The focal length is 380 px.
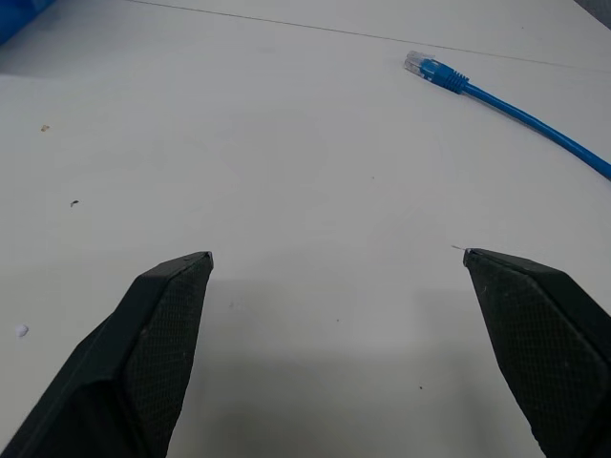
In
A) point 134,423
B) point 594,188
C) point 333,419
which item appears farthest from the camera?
point 594,188

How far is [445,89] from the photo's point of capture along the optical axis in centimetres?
23.5

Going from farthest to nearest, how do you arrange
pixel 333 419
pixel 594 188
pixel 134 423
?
pixel 594 188, pixel 333 419, pixel 134 423

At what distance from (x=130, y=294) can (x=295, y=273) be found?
0.067m

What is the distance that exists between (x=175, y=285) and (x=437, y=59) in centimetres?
25.3

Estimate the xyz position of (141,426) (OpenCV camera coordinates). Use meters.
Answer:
(-0.026, 0.033, 0.062)

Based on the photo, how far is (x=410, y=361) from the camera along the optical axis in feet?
0.385

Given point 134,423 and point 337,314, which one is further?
point 337,314

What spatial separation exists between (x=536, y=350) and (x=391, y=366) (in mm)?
52

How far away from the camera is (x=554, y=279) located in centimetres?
7.3

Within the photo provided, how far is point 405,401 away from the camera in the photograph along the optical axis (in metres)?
0.110

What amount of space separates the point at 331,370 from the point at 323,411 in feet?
0.040

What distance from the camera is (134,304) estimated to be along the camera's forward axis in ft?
0.225

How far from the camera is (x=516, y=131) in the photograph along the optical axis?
0.715 ft

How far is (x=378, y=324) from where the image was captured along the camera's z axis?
0.124 metres

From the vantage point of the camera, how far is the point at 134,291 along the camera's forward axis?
7.2 centimetres

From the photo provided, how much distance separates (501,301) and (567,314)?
2.0cm

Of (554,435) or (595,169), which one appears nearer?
(554,435)

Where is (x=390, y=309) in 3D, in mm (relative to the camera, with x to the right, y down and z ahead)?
(31, 27, 127)

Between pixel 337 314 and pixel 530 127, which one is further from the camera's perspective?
pixel 530 127

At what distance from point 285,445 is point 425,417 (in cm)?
4.1

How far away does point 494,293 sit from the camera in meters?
0.088

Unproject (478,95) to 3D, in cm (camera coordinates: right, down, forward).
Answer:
(11.0, -8.2, 23.0)
